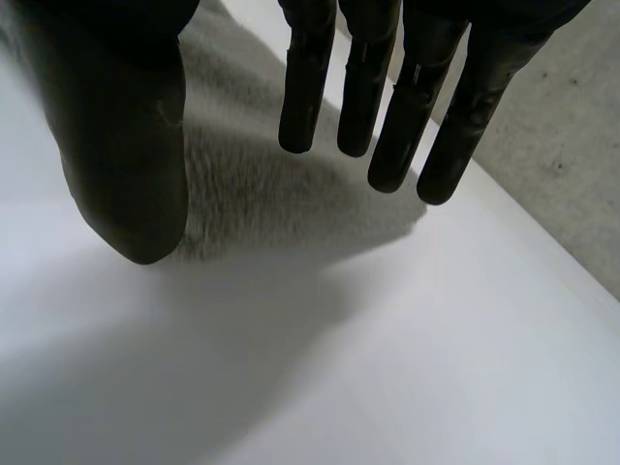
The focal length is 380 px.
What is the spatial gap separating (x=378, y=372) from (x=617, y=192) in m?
0.519

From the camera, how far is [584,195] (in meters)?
0.547

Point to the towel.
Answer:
(253, 184)

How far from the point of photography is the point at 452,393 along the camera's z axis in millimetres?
225

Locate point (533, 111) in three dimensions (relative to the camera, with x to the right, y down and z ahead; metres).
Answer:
(0.343, -0.178, 0.572)

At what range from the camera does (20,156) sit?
187 millimetres

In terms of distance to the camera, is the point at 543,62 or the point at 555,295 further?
the point at 543,62

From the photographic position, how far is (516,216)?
1.778ft

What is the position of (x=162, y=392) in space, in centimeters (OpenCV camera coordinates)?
(-5.7, 6.5, 15.0)

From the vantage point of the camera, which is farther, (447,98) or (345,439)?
(447,98)

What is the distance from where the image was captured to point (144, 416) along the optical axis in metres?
0.143

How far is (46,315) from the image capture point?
0.149 metres

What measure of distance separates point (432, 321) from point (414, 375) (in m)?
0.051

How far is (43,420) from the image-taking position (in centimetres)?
12.8

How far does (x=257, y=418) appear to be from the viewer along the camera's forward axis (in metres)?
0.161

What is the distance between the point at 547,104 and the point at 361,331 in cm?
52.9

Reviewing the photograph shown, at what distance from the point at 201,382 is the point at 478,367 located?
18.5cm

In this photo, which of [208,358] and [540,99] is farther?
[540,99]
